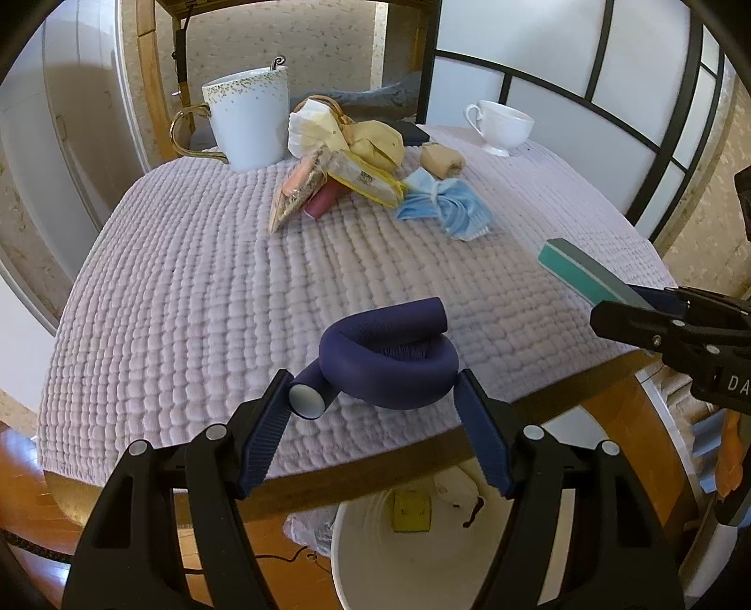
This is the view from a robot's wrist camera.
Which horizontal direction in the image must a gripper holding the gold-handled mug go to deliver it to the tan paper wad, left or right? right
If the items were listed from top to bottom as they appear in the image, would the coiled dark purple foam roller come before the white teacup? no
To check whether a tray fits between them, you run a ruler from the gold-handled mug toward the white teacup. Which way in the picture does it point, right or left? right
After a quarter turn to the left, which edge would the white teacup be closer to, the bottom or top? top
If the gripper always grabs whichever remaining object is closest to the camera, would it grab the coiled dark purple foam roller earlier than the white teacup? yes
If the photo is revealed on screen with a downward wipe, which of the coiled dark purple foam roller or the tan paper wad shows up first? the tan paper wad
